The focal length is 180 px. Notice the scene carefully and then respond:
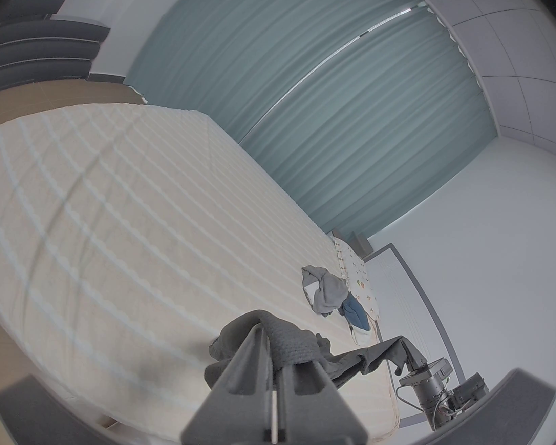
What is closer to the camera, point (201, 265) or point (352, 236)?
point (201, 265)

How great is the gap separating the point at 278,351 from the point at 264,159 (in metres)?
1.65

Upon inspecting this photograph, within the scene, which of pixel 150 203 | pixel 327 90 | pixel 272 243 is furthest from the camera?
pixel 327 90

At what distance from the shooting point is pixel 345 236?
6.343ft

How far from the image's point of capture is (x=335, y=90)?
49.32 inches

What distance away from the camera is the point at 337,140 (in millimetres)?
1452

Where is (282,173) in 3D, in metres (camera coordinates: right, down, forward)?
(0.044, -0.466, 1.631)

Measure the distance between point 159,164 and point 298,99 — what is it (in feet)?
4.31

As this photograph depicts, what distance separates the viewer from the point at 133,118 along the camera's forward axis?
19.54 inches

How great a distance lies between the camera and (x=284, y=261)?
71.3 centimetres

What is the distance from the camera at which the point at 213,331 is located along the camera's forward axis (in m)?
0.31

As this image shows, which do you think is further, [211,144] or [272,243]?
[211,144]

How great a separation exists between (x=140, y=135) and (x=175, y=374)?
2.301 feet

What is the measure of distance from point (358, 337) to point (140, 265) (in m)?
0.95

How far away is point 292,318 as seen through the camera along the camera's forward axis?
51.9cm

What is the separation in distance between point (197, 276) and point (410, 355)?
0.48 m

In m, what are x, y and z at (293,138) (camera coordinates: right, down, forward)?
(0.138, -0.743, 1.478)

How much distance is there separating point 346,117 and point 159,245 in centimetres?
163.1

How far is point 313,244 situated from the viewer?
1.12 meters

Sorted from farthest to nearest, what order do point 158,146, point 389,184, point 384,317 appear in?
point 389,184 > point 384,317 > point 158,146

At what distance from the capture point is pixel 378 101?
4.076 feet

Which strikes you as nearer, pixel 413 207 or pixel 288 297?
pixel 288 297

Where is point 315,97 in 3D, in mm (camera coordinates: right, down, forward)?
(320, -1050, 1297)
